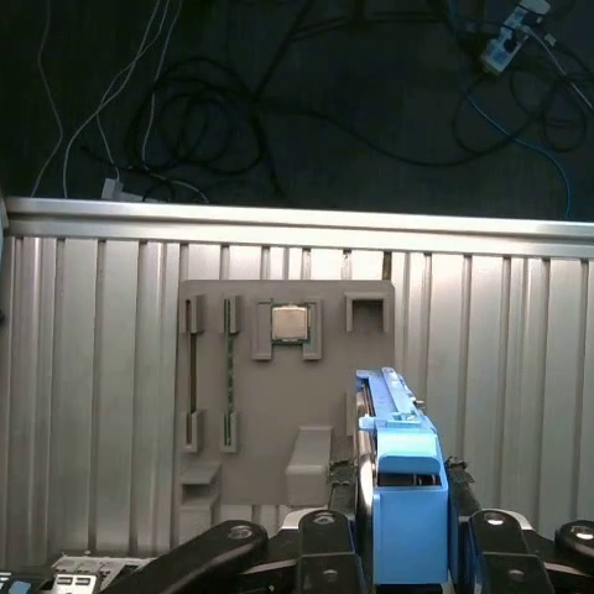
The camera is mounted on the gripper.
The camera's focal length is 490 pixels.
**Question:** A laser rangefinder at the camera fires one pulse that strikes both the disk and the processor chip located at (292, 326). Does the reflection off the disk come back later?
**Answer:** No.

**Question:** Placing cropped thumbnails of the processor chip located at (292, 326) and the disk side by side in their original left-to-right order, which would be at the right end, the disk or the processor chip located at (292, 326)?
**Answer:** The disk.

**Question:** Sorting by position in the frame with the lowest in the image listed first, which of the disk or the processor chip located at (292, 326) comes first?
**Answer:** The disk.

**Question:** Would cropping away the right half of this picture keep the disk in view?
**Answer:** No.

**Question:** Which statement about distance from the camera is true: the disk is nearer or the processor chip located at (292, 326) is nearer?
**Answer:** The disk is nearer.

